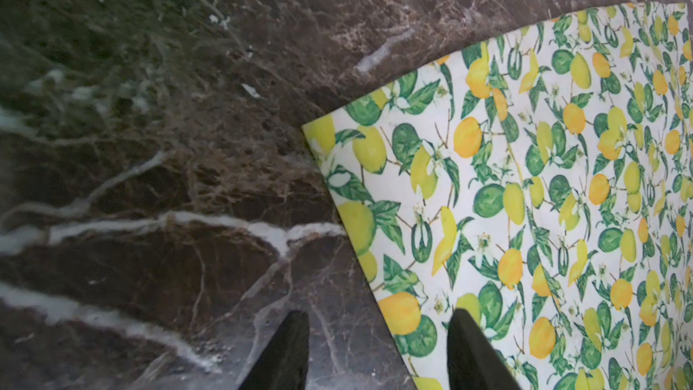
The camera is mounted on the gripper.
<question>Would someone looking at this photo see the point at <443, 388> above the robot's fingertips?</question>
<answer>no</answer>
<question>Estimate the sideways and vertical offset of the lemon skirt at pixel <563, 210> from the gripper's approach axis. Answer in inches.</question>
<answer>right: 5.2 / down: 1.8</answer>
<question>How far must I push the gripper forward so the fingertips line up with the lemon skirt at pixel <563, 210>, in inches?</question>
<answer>4.6</answer>
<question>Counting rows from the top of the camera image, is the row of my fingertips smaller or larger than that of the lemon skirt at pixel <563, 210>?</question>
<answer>larger</answer>
